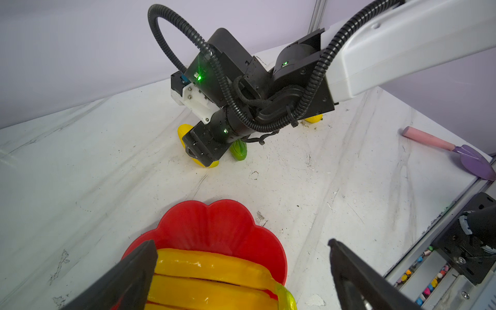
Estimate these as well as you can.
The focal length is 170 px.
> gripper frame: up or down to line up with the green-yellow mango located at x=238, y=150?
Down.
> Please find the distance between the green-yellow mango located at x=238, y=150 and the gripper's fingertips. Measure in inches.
12.3 in.
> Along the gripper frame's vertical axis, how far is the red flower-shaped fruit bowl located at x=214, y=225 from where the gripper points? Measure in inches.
Down by 6.3 in.
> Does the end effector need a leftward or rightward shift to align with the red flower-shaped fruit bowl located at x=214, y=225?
Left.
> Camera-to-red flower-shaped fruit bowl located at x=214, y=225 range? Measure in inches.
12.3 in.
